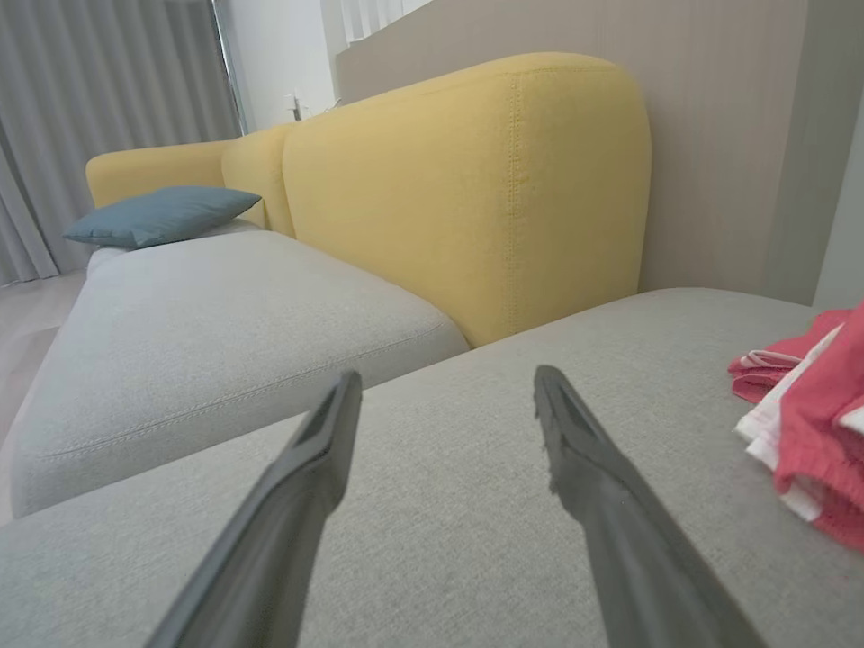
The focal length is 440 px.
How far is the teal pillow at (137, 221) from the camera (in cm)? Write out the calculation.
True size ≈ 66.2 cm
Opposite edges: (64, 236), (259, 197)
Apparent size = √((259 − 64)² + (236 − 197)²) = 199 px
Depth = focal length × true size / apparent size = 440 × 66.2 / 199 = 146.4 cm
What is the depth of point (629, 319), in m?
0.496
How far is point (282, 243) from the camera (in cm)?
118.3
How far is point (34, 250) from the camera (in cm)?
270.8
